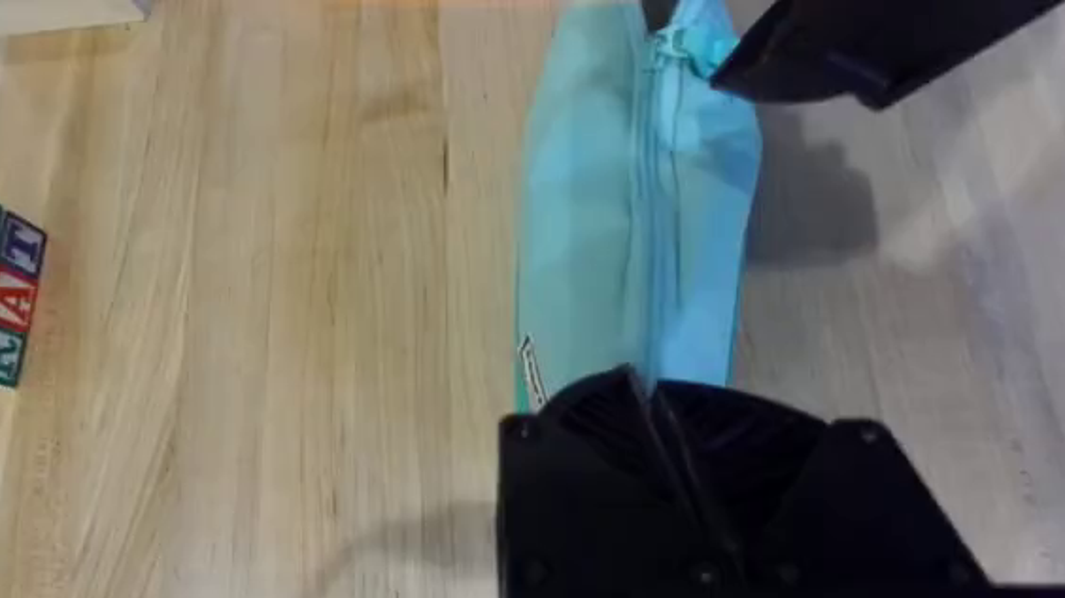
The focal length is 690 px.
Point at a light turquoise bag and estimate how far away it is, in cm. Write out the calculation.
Location: (644, 140)
Edges: (522, 201), (749, 208)
Span in pixels = √((749 - 522)² + (208 - 201)²) = 227 px
Actual span ≈ 8.5 cm
Distance from the camera = focal length · actual span / span in pixels = 690 · 8.5 / 227 = 25.8 cm
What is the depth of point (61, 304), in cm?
37.3
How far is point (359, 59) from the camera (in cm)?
38.9
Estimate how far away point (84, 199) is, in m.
0.393
